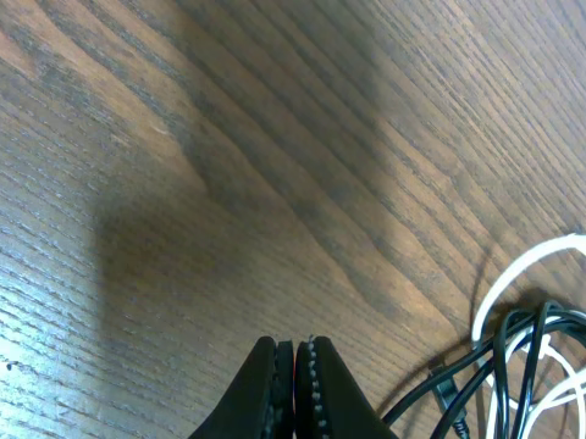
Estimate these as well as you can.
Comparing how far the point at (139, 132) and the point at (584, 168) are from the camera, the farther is the point at (584, 168).
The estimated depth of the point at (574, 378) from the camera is 22.1 centimeters.
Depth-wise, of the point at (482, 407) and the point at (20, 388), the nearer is the point at (20, 388).
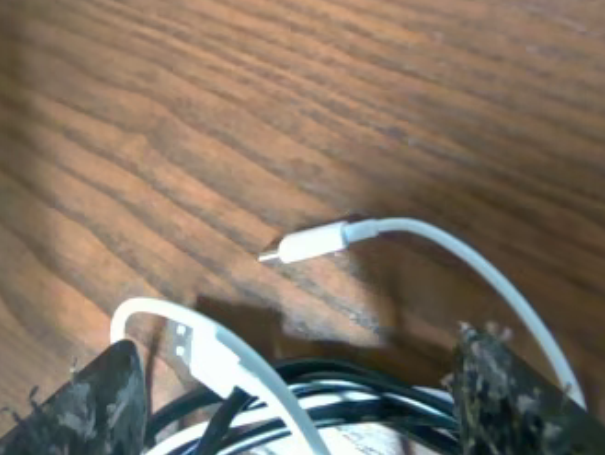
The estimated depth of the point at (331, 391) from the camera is 15.1 centimeters.
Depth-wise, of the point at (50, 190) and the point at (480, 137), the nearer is the point at (480, 137).
